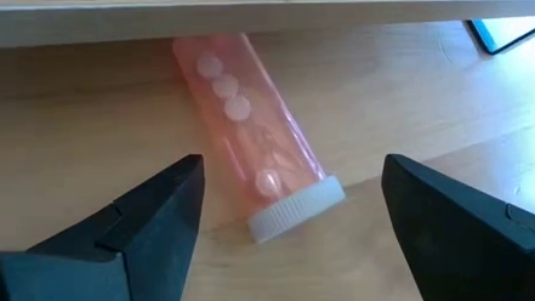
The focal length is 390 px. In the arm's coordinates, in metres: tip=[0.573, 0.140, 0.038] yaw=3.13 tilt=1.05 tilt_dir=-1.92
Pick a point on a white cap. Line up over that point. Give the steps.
White cap: at (294, 213)
Going straight down, the gripper lands at: (244, 205)
Error right in the image ~ 0.011 m
Error up in the image ~ -0.005 m
Image right, in the arm's axes = (cos(yaw), sin(yaw)) = (cos(3.13), sin(3.13)) = (-1.000, 0.012)
Image up, in the arm's axes = (-sin(yaw), cos(yaw)) = (-0.012, -1.000)
Move = error right * image right + error up * image up = 0.011 * (-1.000, 0.012) + (-0.005) * (-0.012, -1.000) = (-0.011, 0.005) m
New position = tip + move = (0.573, 0.140) + (-0.011, 0.005) = (0.562, 0.145) m
Distance to move = sqrt((-0.011)**2 + 0.005**2) = 0.012 m
Already lined up (within 0.02 m)? 0.012 < 0.02, so yes
